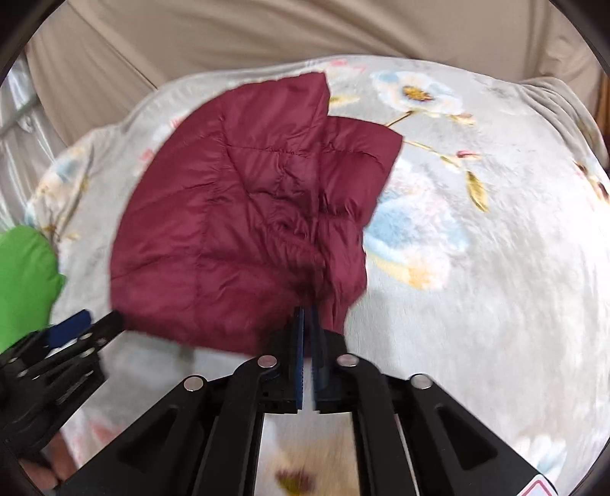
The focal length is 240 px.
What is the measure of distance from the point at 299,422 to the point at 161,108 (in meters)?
0.604

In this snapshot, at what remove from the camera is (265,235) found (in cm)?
15.0

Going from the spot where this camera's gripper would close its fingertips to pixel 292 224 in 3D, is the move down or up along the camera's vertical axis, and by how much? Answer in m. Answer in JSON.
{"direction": "up", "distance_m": 0.058}

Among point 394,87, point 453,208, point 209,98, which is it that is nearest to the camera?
point 453,208

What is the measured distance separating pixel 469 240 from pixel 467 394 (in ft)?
0.498

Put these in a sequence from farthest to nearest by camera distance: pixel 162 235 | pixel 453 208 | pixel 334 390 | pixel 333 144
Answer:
pixel 453 208
pixel 333 144
pixel 162 235
pixel 334 390

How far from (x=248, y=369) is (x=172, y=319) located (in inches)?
3.62

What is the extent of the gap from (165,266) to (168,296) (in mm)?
20

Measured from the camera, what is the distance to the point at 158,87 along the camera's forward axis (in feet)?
1.246

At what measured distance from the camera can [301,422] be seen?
0.153 meters

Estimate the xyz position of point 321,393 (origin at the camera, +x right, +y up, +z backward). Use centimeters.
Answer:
(0.5, -4.4, -6.6)

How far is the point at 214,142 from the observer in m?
0.155

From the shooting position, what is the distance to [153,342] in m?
0.208

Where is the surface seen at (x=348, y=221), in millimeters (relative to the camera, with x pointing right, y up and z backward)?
(28, 23, -150)

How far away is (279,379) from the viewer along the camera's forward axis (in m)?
0.072

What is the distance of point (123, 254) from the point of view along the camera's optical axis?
0.442ft

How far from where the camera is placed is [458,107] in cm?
25.9

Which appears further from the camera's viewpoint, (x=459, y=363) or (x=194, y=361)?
(x=194, y=361)

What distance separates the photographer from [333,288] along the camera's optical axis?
133 millimetres

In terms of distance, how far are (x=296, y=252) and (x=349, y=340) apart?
0.090m

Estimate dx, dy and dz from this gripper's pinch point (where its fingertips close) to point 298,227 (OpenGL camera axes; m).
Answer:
(-0.005, 0.056, -0.025)

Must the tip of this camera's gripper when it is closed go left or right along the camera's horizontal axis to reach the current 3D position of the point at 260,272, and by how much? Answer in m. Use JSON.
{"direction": "left", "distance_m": 0.029}

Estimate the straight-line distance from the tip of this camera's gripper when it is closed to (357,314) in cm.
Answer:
7.8

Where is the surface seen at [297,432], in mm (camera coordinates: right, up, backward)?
(-5, -139, -149)

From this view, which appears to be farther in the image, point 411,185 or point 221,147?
point 411,185

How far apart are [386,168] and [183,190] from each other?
157mm

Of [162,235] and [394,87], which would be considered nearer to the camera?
[162,235]
